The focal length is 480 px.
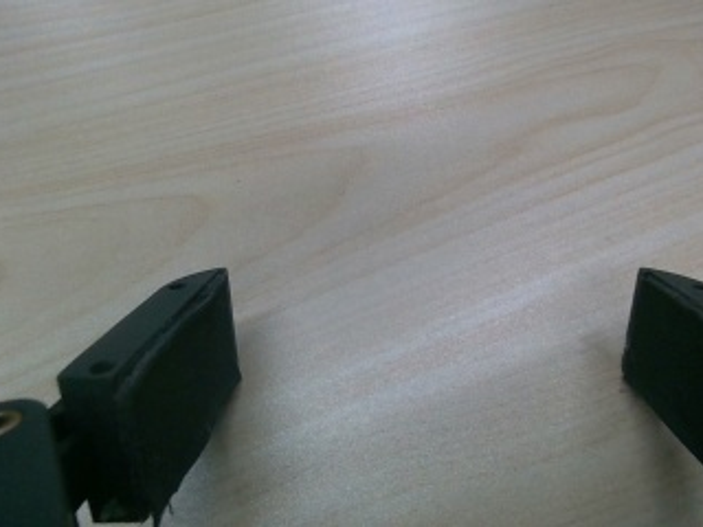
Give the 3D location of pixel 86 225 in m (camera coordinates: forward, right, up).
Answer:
(0.130, -0.070, 0.010)

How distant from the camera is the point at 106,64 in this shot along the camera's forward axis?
15.8cm

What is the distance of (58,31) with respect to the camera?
16.7 centimetres

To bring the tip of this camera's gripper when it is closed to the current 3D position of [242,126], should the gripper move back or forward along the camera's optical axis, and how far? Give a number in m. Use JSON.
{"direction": "forward", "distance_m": 0.030}

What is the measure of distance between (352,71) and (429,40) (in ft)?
0.095

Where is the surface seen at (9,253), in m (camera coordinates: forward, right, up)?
(0.127, -0.087, 0.003)

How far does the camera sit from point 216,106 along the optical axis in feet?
0.483

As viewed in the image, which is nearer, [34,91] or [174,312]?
[174,312]

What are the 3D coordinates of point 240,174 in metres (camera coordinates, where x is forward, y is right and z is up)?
(0.135, -0.030, 0.025)

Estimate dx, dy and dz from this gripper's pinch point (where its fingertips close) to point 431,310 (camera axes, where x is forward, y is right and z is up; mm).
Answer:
(0, 2, -4)

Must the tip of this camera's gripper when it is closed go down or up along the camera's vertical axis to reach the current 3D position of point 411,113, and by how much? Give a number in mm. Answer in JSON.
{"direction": "up", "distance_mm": 52}

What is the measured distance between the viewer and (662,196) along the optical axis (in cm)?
12.3

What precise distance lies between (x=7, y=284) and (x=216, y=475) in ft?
0.239

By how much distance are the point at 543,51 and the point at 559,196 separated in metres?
0.057

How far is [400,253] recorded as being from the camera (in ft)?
0.395

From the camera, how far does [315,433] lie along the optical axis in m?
0.102

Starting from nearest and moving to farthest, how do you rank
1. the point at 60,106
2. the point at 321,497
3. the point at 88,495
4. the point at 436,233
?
the point at 88,495, the point at 321,497, the point at 436,233, the point at 60,106

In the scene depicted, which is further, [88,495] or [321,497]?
[321,497]

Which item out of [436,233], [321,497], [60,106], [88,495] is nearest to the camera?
[88,495]

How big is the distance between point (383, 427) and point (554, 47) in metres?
0.131

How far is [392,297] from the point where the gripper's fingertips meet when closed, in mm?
7

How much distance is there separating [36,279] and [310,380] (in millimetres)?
75

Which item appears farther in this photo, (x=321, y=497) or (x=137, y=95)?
(x=137, y=95)

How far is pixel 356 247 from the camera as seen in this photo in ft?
0.400

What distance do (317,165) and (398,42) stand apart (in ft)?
0.183

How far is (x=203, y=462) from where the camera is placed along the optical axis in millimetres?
101

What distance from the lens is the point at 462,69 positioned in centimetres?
14.8
